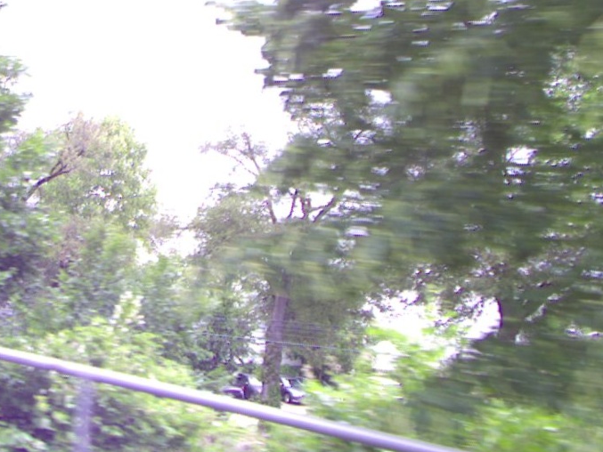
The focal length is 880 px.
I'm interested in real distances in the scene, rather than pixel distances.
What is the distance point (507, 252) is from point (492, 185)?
0.52 metres

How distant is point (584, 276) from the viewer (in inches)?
138

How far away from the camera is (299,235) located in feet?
11.1

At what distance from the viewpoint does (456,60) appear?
286 cm

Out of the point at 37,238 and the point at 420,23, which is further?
the point at 37,238

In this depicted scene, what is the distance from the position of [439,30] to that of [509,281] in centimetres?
91

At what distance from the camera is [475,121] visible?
10.1 ft

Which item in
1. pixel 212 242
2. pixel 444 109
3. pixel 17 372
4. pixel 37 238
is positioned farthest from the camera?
pixel 212 242

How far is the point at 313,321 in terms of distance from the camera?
11.5 feet

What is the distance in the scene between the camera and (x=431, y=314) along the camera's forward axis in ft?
21.9

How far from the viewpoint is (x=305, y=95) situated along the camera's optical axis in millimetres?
4246

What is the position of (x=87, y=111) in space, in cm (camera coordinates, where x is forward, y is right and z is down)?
(4283, -1058, -551)

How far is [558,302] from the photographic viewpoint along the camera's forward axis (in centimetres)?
333

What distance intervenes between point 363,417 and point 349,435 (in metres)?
0.21

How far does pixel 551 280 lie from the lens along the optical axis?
316 cm

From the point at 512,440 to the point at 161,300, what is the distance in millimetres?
8095

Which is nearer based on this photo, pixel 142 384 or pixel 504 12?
pixel 504 12

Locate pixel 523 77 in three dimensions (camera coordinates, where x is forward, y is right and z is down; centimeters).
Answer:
(280, 62, -41)

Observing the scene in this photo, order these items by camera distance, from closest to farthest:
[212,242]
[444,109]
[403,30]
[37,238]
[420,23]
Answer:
[444,109] → [420,23] → [403,30] → [37,238] → [212,242]

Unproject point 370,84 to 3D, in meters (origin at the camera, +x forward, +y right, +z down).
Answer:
(3.30, 0.23, -0.48)

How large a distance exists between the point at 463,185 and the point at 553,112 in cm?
74

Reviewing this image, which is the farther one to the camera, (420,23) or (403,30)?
(403,30)

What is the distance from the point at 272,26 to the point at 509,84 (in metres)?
1.31
